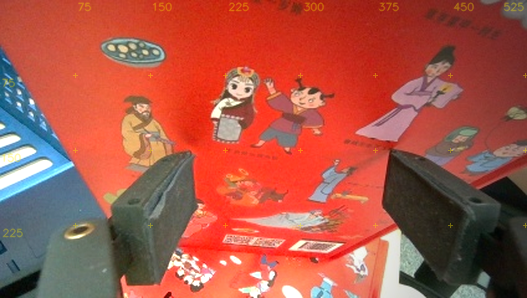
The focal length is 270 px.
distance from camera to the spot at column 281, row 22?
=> 2.7 inches
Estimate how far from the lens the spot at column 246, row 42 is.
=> 2.9 inches
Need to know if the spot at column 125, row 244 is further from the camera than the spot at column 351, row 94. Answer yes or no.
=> no
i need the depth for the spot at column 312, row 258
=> 8.9 inches
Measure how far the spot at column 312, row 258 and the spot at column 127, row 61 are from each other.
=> 8.3 inches
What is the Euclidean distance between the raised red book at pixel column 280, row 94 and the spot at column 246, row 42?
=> 0.8 inches
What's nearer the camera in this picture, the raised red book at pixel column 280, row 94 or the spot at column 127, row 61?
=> the spot at column 127, row 61
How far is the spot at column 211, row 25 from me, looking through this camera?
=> 2.7 inches
